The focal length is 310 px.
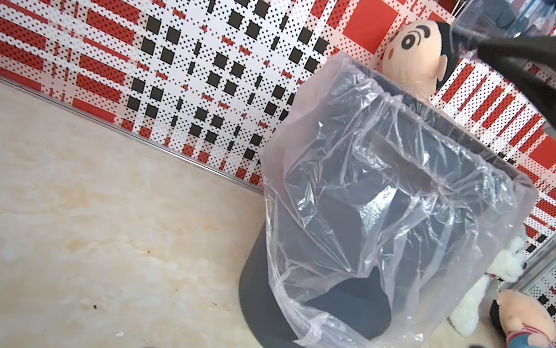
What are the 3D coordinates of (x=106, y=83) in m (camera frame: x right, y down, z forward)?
(-0.289, -0.144, 0.578)

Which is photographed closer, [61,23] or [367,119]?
[367,119]

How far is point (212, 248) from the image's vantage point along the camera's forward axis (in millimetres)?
445

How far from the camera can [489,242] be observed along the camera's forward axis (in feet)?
0.727

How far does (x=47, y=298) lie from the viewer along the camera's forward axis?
30.7 centimetres

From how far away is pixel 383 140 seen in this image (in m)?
0.228

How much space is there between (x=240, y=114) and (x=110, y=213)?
28.3 centimetres

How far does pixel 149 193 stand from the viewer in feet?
1.566

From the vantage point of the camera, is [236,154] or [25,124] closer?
[25,124]

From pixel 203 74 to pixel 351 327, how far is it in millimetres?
455

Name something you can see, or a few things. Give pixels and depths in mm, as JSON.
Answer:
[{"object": "tray", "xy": [501, 12], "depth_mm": 207}, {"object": "bin", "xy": [365, 225], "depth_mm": 235}]

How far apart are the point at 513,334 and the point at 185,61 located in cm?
76.0

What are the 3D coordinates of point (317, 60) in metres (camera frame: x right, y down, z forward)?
(0.073, -0.186, 0.555)

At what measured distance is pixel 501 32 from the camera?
20.8cm

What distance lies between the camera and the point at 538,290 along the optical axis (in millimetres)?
731

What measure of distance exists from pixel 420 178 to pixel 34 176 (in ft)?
1.438

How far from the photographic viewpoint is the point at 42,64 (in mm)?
560

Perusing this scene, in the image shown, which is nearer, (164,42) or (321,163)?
(321,163)
